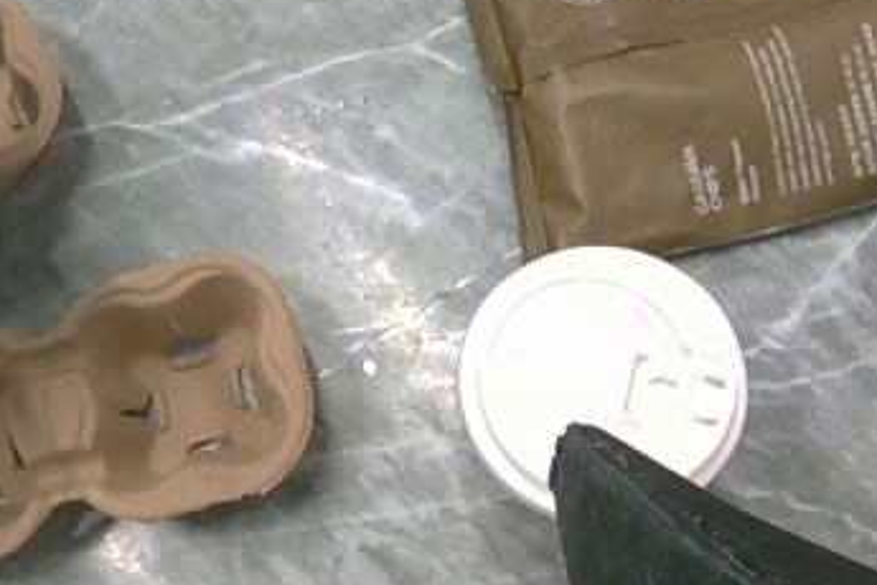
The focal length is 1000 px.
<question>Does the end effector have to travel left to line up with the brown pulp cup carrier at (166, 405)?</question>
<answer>Yes.</answer>
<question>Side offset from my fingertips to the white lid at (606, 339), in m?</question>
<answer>Right: 0.100 m.</answer>
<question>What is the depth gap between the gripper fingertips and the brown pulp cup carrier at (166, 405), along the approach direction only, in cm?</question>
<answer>17.8 cm.</answer>
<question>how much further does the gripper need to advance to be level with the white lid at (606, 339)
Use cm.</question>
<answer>11.7 cm.</answer>
